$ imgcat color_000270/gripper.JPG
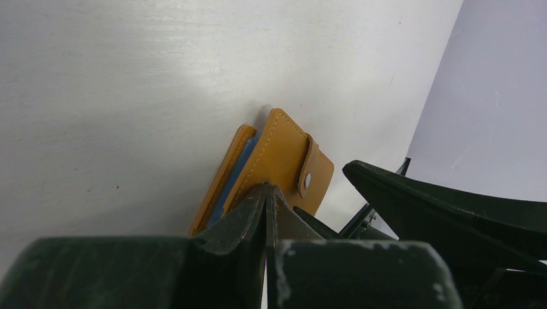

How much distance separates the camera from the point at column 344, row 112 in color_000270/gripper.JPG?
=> ~242 mm
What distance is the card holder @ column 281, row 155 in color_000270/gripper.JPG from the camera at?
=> ~152 mm
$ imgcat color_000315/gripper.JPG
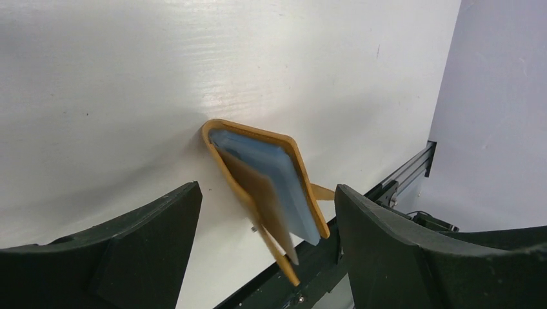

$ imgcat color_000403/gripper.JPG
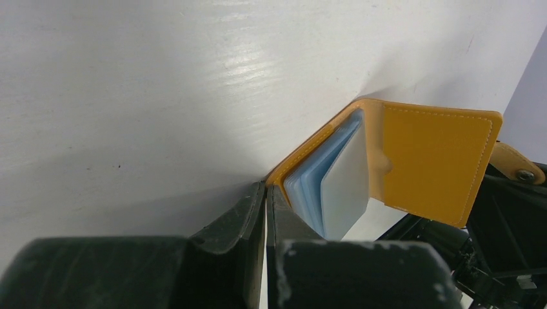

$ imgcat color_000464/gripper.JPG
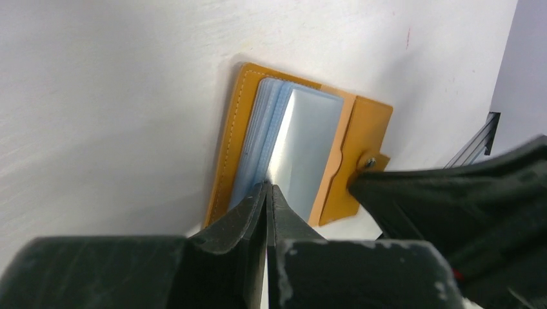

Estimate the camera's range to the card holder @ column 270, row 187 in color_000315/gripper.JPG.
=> ~169 mm
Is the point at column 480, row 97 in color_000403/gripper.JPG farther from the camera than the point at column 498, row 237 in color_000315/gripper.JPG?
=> yes
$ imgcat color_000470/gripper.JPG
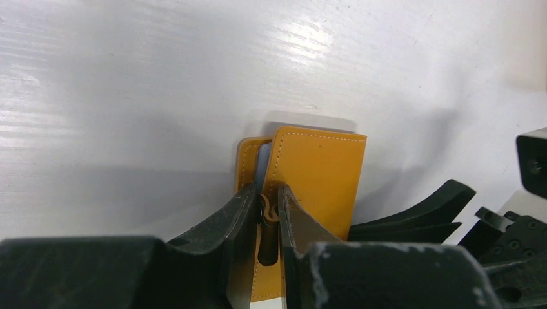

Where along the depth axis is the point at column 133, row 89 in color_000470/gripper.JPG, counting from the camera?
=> ~108 mm
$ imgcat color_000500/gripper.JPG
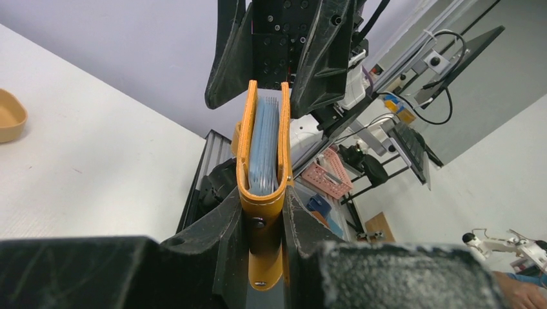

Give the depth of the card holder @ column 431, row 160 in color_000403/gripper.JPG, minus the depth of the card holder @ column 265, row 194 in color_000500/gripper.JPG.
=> 69 mm
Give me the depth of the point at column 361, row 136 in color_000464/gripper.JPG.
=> ~216 mm
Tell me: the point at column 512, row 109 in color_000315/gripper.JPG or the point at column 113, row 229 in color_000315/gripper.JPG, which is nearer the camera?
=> the point at column 113, row 229 in color_000315/gripper.JPG
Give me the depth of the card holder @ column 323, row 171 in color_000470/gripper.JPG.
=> ~157 mm
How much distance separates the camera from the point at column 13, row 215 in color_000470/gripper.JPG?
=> ~104 mm
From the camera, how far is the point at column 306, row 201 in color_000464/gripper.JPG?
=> ~191 mm
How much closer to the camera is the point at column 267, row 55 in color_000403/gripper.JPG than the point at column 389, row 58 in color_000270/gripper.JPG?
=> 170 mm
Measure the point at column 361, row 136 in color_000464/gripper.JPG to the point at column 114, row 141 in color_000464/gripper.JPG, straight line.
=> ~168 mm
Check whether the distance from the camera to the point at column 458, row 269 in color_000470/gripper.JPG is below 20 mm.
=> no
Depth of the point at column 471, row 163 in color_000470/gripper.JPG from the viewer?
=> ~293 mm
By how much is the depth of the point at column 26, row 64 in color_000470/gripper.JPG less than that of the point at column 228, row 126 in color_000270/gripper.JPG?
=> 43 mm
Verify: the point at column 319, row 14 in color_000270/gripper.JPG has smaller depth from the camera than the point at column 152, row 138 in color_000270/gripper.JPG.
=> no
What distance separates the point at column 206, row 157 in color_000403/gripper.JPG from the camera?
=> ~120 mm
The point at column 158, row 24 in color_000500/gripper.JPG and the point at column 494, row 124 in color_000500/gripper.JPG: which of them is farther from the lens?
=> the point at column 494, row 124 in color_000500/gripper.JPG
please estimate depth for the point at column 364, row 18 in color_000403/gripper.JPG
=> ~149 mm
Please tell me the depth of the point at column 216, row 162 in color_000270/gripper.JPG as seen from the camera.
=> ~135 mm
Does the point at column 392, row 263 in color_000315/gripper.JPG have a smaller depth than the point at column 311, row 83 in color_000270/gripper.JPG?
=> yes
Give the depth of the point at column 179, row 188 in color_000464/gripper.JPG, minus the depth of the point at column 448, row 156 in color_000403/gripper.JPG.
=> -26 mm
